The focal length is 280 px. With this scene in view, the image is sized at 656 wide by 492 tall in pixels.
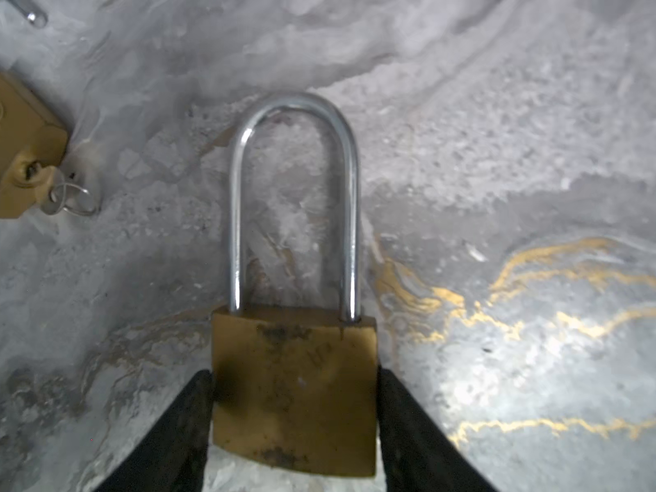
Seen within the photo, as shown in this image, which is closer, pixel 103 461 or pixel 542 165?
pixel 542 165

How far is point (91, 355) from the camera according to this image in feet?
0.384

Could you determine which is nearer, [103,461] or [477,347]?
[477,347]

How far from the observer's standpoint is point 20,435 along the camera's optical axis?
0.414 ft

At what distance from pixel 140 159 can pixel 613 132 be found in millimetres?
162

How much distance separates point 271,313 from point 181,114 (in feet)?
0.268

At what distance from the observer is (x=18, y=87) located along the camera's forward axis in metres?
0.098

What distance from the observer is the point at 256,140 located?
0.100 m

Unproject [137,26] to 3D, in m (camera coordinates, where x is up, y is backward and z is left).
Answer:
(0.085, -0.101, 0.079)

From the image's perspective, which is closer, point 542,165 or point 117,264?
point 542,165

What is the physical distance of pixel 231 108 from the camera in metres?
0.100

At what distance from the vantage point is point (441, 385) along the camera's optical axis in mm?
101

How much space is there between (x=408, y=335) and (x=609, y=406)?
0.191 ft

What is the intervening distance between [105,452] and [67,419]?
25 mm

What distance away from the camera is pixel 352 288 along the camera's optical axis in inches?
3.76

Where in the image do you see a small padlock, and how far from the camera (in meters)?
(0,144), 0.095 meters

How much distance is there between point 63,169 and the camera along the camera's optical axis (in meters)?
0.110

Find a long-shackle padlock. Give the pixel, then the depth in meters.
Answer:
(292, 409), 0.092 meters

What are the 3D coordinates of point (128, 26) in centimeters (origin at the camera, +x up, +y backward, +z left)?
(8.6, -10.1, 8.4)
